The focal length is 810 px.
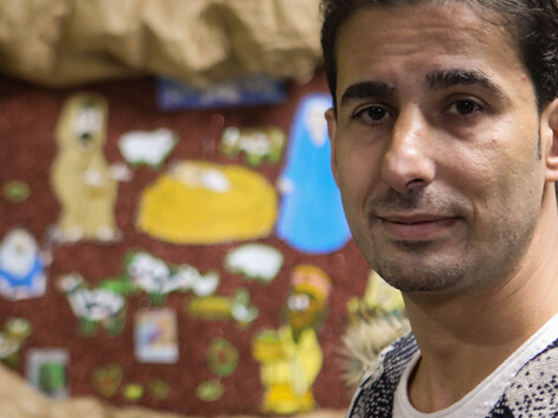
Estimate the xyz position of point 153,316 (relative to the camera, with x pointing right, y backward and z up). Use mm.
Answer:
(-356, -2287, -306)

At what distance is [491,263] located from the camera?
2.76 feet

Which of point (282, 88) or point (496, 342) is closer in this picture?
point (496, 342)

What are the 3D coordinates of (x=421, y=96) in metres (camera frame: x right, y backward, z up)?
(0.15, -0.85, 0.12)

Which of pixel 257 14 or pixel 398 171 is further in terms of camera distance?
pixel 257 14

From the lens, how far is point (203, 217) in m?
2.31

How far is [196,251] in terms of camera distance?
2.31m

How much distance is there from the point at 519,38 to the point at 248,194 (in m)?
1.50

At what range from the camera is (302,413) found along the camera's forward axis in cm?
224

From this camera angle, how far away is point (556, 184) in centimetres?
96

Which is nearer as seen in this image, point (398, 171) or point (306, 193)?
point (398, 171)

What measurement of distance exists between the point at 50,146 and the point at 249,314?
2.45 ft

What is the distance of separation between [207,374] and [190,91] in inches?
31.6

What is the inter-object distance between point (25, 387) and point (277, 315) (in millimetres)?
736

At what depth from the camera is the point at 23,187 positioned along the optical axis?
231cm

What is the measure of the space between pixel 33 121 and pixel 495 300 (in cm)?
176

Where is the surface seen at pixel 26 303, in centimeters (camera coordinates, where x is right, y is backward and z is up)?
(-72, -229, -27)

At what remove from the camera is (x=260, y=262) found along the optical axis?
230cm

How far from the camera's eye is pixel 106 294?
229cm

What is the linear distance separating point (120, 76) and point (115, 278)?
0.58 meters

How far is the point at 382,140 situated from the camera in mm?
889
